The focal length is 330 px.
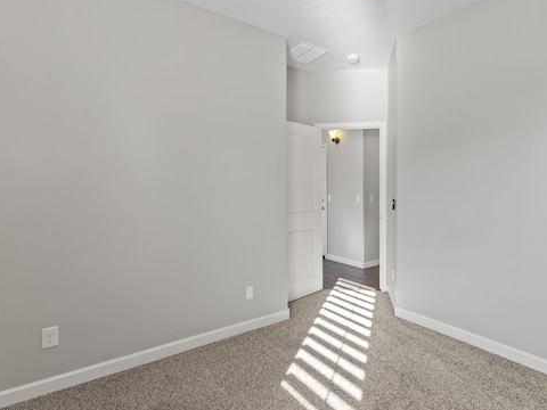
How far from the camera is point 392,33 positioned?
9.56 feet

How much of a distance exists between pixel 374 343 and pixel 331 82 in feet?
9.43

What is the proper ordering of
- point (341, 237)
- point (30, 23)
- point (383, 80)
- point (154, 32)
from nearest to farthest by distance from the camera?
point (30, 23)
point (154, 32)
point (383, 80)
point (341, 237)

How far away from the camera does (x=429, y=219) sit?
111 inches

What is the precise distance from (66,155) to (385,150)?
3.04 m

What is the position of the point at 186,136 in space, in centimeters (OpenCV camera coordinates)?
(-67, -54, 261)

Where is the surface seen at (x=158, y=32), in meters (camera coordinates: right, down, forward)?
(-0.83, -1.28, 2.47)

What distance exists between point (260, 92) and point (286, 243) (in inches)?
56.8

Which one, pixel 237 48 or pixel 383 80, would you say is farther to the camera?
pixel 383 80

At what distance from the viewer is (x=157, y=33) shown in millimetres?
2469

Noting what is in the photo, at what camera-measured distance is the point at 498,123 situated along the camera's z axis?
227cm

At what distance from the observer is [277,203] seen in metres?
3.13

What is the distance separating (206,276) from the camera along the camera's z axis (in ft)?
9.04

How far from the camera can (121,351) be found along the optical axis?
2.43m

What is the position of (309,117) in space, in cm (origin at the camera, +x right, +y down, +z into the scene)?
(45, -106, 388)

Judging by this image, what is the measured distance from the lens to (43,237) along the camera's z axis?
7.05 ft

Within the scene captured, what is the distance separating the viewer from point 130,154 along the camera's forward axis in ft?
7.88

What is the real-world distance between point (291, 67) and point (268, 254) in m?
2.20

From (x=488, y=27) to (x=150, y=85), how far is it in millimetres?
2576

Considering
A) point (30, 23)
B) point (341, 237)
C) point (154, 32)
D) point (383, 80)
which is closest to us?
point (30, 23)

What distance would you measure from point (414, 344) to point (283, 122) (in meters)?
2.26

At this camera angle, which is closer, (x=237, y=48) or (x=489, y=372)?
(x=489, y=372)

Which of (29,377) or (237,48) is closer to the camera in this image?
(29,377)
